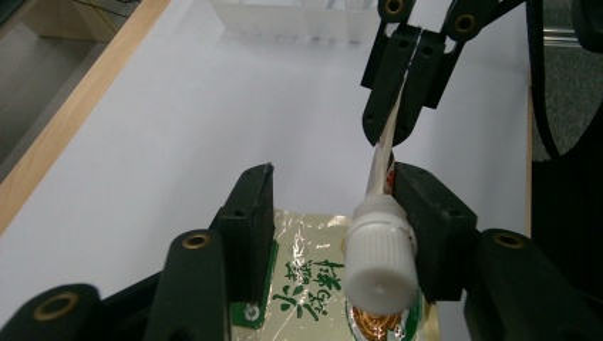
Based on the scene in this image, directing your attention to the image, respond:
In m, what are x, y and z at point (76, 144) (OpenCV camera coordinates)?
(-0.279, -0.033, 0.378)

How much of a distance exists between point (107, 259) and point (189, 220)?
8.9 cm

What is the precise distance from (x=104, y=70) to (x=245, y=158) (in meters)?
0.317

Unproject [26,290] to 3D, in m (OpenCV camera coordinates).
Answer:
(-0.269, 0.117, 0.300)

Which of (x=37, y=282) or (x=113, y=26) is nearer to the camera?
(x=37, y=282)

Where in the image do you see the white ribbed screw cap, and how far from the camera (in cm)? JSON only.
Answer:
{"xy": [380, 255], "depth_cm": 8.3}

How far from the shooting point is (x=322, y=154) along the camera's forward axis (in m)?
0.308

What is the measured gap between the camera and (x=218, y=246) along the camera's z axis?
0.224ft

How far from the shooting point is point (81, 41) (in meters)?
1.586

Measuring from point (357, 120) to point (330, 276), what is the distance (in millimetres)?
158

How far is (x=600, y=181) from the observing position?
0.298 m

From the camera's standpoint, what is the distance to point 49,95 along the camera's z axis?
1.427 meters

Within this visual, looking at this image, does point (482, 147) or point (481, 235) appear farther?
point (482, 147)

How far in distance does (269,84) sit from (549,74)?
1.095 m

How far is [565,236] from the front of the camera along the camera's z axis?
0.296m

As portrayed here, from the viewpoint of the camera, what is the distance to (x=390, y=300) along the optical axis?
0.088 m

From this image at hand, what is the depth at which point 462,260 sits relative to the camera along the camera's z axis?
0.072 meters

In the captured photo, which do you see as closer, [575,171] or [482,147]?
[482,147]
